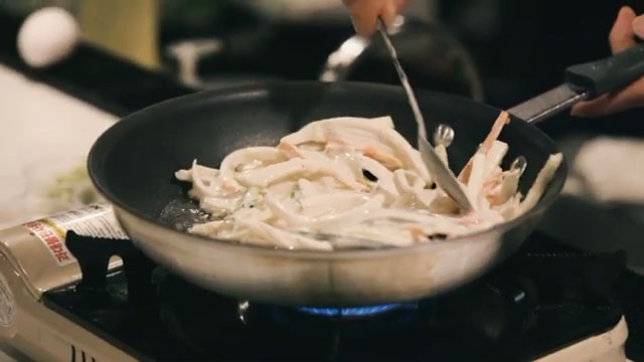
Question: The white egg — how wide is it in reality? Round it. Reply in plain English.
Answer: 5 cm

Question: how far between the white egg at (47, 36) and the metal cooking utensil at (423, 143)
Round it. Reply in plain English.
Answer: My estimate is 46 cm.

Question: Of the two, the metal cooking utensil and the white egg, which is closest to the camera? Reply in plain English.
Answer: The metal cooking utensil is in front.

